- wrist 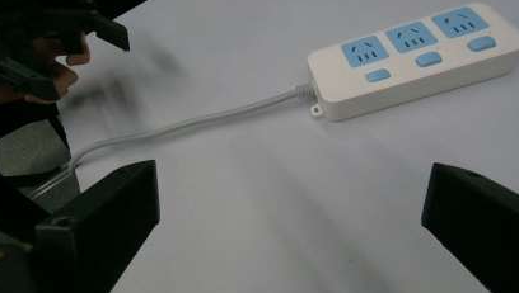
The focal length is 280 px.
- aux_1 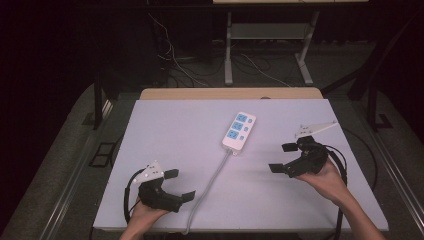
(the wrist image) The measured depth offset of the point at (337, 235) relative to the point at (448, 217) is 116 mm.
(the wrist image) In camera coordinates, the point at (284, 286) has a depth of 191 mm.
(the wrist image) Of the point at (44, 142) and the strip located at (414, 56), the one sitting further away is the point at (44, 142).
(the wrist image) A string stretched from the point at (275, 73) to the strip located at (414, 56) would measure 136 mm.
